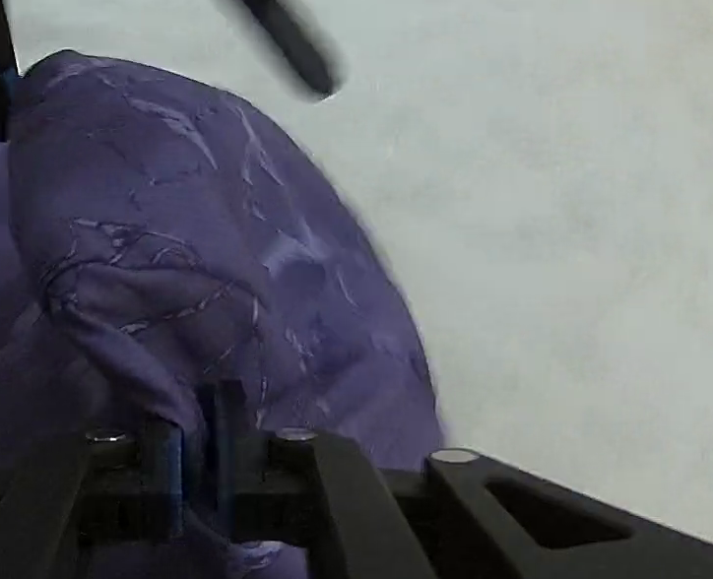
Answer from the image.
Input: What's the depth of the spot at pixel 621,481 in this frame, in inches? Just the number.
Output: 13.7
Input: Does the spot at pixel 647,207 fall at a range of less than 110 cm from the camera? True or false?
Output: true
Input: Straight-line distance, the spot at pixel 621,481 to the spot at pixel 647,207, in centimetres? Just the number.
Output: 26.8
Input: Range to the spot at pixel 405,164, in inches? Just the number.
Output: 16.8
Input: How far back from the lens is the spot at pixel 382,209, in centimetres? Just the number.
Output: 39.1
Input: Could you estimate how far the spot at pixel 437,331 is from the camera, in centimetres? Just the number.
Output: 35.2
